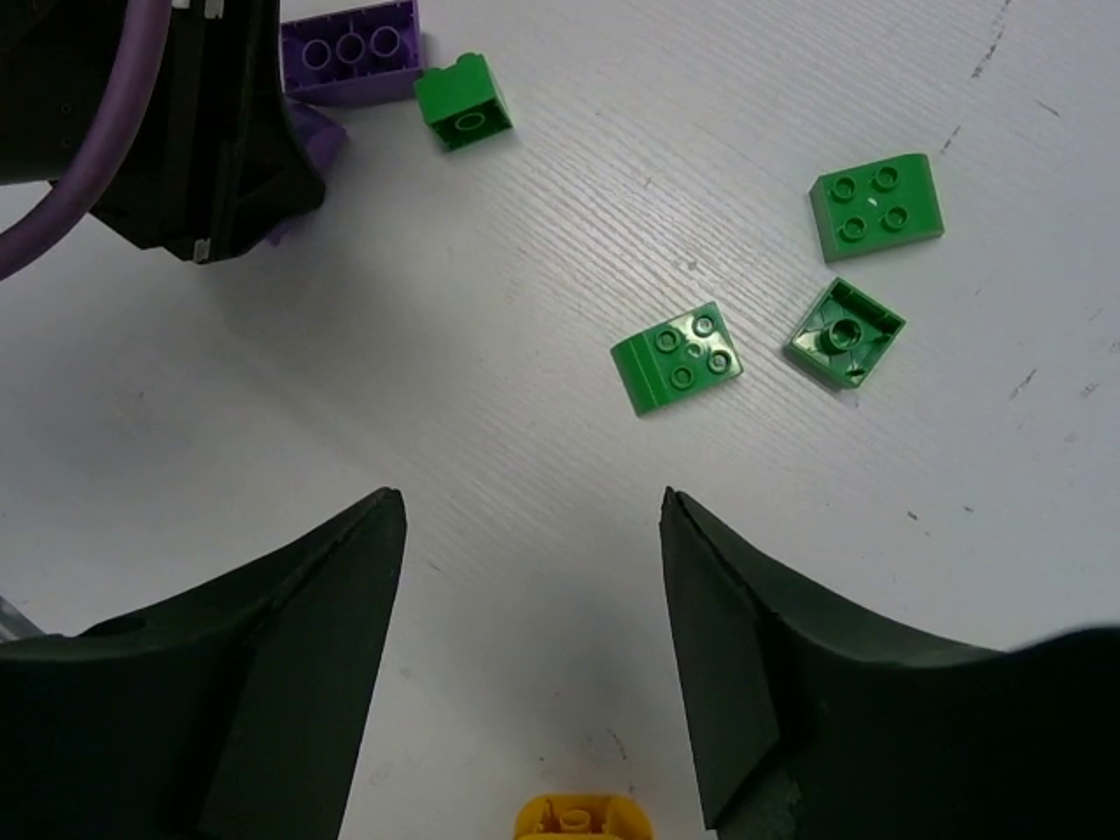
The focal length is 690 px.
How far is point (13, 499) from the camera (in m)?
0.35
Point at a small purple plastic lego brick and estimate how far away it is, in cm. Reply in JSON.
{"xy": [359, 56], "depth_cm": 29.5}
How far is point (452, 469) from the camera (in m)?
0.32
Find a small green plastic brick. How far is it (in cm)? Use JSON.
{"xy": [872, 209], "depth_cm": 26.7}
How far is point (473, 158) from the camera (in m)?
0.31
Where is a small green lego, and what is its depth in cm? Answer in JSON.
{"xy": [461, 97], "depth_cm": 27.9}
